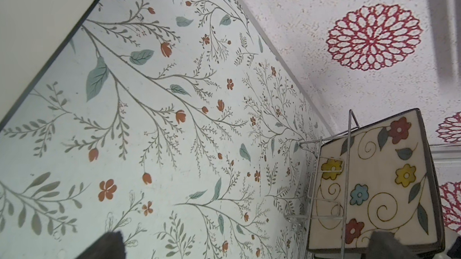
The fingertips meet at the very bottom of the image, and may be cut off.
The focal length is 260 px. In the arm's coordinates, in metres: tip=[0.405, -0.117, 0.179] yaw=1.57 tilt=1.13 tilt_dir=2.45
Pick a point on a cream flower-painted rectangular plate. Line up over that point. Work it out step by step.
Cream flower-painted rectangular plate: pixel (392, 200)
Spot straight below the gripper: (48, 218)
Gap right in the picture ≈ 0.373 m
Gap up in the picture ≈ 0.001 m
Picture right, in the arm's axes = (cos(yaw), sin(yaw)) = (cos(1.57), sin(1.57)) = (0.001, 1.000)
Picture up, in the arm's axes = (-sin(yaw), cos(yaw)) = (-1.000, 0.001)
Move = gap right * picture right + gap up * picture up = 0.373 * (0.001, 1.000) + 0.001 * (-1.000, 0.001) = (-0.001, 0.373) m
Goal = tip + move = (0.405, -0.117) + (-0.001, 0.373) = (0.404, 0.256) m
Distance to move = sqrt((-0.001)^2 + 0.373^2) = 0.373 m
Already lined up (within 0.02 m)? 0.373 >= 0.02, so no
